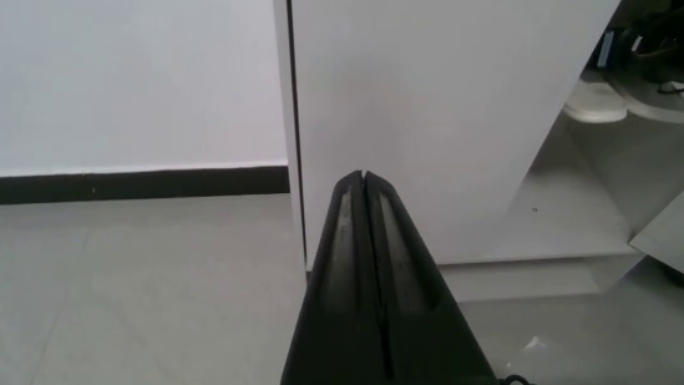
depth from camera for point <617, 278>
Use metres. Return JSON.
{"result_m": 0.581}
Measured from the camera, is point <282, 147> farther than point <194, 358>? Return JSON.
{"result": true}
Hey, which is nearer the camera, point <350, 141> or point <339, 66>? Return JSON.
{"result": "point <339, 66>"}
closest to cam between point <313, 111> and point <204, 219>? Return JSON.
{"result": "point <313, 111>"}
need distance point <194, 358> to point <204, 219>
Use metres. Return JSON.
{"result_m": 0.221}
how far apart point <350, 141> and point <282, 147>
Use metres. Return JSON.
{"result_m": 0.317}
